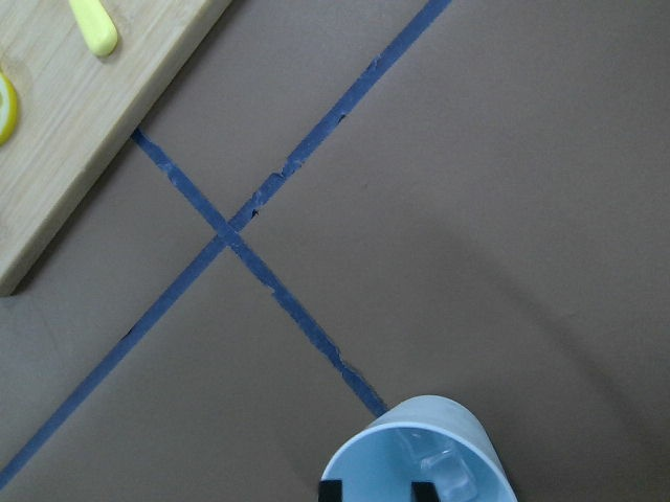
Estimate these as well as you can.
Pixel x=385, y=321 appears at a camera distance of 27 cm.
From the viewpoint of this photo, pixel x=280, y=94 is 29 cm away.
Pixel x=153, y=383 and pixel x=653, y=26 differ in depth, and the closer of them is pixel x=653, y=26.
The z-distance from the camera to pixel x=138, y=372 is 31 cm.
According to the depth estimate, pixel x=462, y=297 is 26 cm from the camera.
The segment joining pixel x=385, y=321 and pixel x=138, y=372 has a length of 17 cm.
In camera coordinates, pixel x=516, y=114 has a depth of 25 cm.
